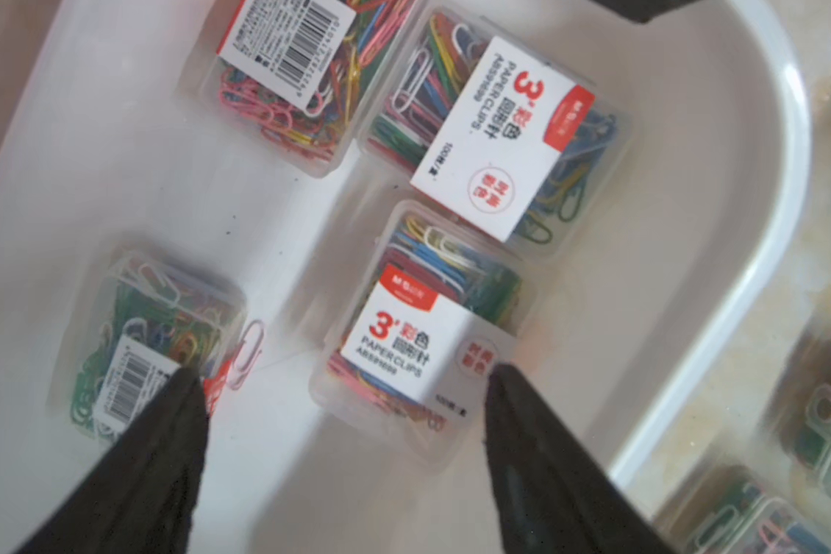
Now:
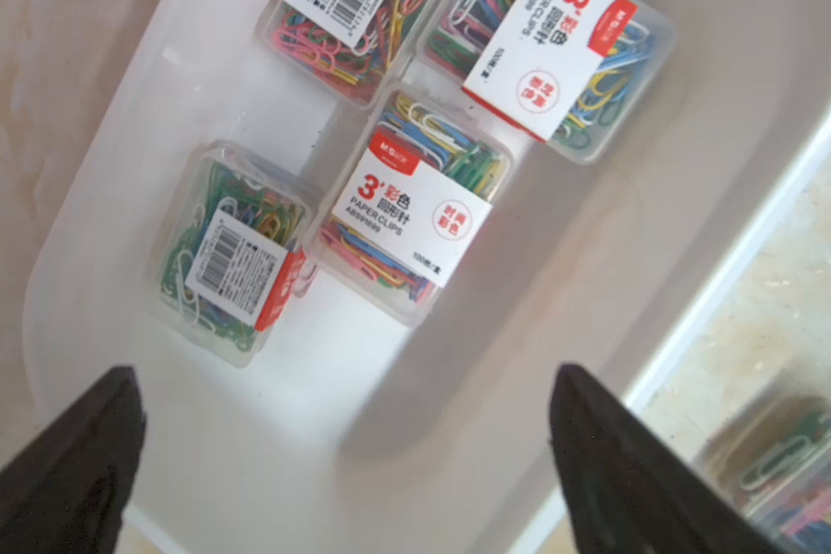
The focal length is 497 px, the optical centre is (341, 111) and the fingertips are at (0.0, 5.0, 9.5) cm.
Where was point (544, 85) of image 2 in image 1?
[498, 183]
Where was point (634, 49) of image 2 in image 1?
[594, 134]
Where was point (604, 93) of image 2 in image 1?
[562, 182]
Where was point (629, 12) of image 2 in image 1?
[587, 103]
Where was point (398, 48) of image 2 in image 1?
[354, 111]
